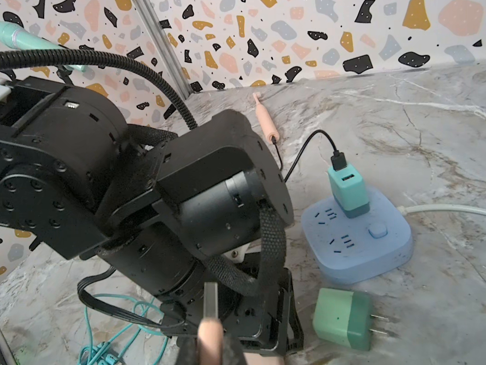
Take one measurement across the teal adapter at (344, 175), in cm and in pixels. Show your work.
Real size ≈ 7.1 cm
Endpoints: (336, 150), (357, 216)
Apparent size = √((357 - 336)² + (216 - 150)²) = 69 px
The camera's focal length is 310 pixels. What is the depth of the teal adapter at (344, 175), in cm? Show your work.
Distance from the camera = focal length × real size / apparent size = 310 × 7.1 / 69 = 31.9 cm
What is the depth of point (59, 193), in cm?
14.3
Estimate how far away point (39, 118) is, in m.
0.156
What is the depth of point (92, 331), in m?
0.432
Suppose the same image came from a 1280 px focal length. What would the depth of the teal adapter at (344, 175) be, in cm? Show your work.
Distance from the camera = focal length × real size / apparent size = 1280 × 7.1 / 69 = 131.7 cm
